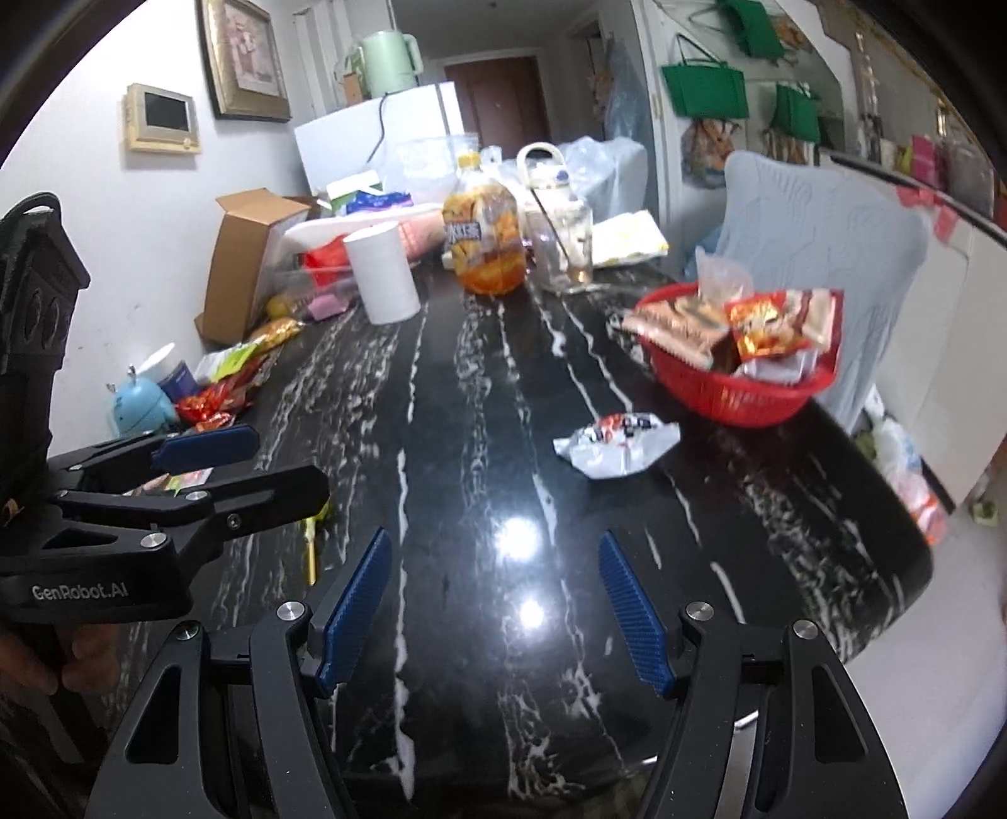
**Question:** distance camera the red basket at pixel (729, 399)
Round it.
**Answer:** 9 in or so.

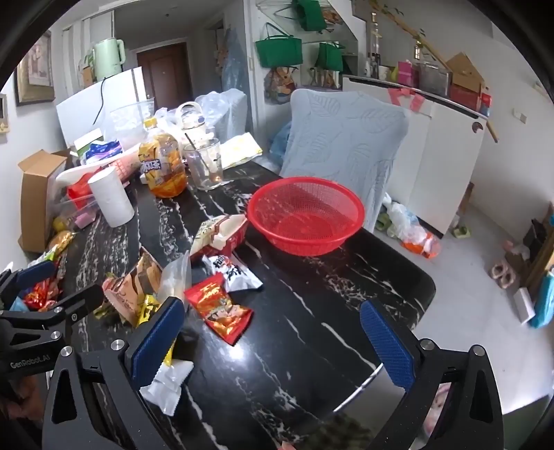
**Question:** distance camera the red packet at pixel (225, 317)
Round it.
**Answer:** 9 in or so.

